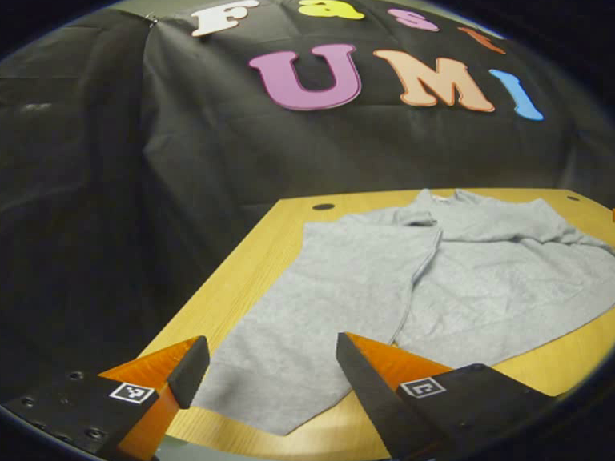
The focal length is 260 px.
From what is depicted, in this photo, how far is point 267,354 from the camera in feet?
0.569

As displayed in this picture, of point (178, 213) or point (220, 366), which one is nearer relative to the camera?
point (220, 366)

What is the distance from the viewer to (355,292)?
244 mm

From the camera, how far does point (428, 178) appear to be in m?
0.688

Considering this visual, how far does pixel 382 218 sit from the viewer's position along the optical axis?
0.398 m

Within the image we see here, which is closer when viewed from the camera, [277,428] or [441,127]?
[277,428]

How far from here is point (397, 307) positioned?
19.9cm

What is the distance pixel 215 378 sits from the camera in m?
0.148

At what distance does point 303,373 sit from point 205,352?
7.3cm

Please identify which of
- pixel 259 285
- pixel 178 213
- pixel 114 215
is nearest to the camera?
pixel 259 285

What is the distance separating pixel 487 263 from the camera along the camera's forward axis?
0.826ft

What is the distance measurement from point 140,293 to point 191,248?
22.1 cm

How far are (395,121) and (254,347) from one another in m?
0.687

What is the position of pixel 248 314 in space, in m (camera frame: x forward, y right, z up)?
(0.226, -0.054, -0.091)

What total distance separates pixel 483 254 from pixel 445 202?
19.9 cm

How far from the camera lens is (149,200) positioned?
0.610 m

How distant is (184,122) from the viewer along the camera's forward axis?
1.929 feet

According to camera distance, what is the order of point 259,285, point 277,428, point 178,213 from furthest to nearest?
point 178,213
point 259,285
point 277,428

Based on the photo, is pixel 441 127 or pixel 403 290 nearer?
pixel 403 290

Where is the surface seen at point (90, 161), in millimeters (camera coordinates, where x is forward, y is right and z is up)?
(386, -456, 183)

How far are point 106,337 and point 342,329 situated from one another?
0.551 meters

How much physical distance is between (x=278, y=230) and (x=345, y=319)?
29.2 centimetres

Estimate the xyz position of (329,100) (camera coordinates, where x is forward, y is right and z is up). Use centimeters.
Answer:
(59.8, 7.0, 39.0)
